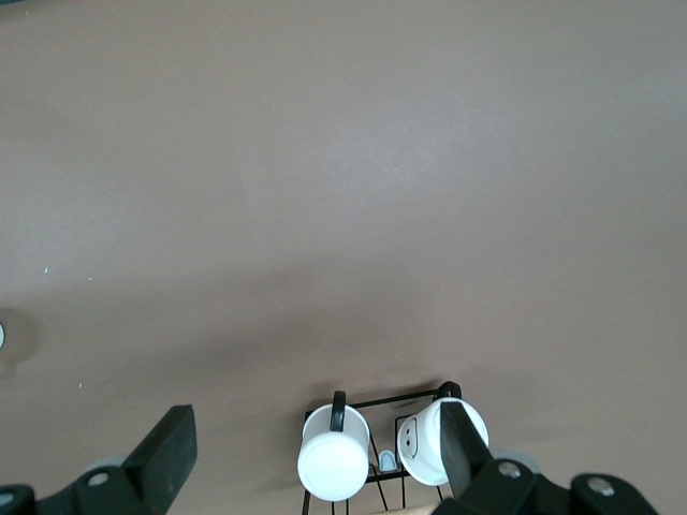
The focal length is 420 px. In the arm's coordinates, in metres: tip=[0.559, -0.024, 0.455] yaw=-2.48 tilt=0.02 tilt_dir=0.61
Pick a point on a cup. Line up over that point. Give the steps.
Cup: pixel (333, 458)
Spot straight below the gripper: (341, 264)
Offset right in the image ≈ -0.010 m
Offset up in the image ≈ -0.221 m
Image right, in the arm's axes = (cos(yaw), sin(yaw)) = (cos(-2.48), sin(-2.48)) = (-0.789, -0.614)
Image up, in the arm's axes = (-sin(yaw), cos(yaw)) = (0.614, -0.789)
Move = offset right × image right + offset up × image up = -0.010 × (-0.789, -0.614) + (-0.221) × (0.614, -0.789) = (-0.128, 0.181) m
Target = tip + move = (0.559, -0.024) + (-0.128, 0.181) = (0.431, 0.157) m
Distance to move = √((-0.128)² + 0.181²) = 0.222 m
Lined up to begin with (within 0.02 m)? 0.222 ≥ 0.02, so no
